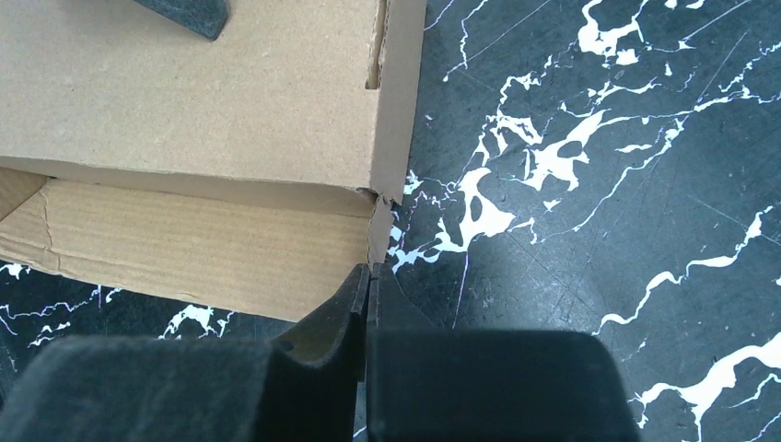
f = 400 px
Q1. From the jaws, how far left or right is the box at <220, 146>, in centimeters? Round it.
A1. 5 centimeters left

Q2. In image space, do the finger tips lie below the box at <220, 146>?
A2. yes

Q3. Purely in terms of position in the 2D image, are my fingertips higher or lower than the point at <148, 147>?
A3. lower

